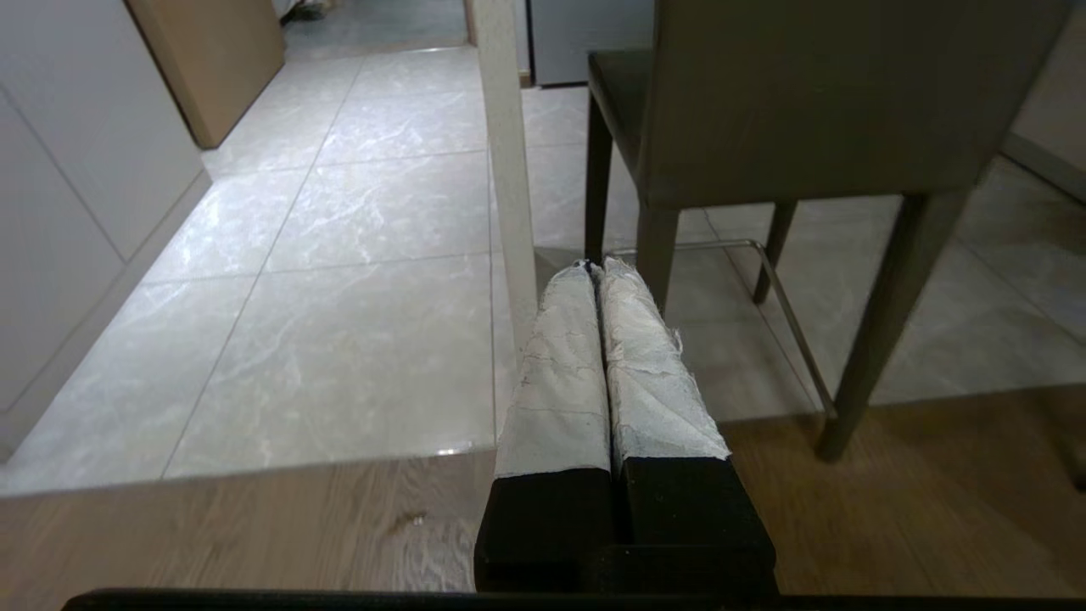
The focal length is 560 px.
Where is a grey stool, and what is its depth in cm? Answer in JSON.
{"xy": [790, 100], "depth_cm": 52.7}
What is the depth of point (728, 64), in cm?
50.1
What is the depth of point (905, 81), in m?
0.519
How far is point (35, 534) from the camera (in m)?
0.947
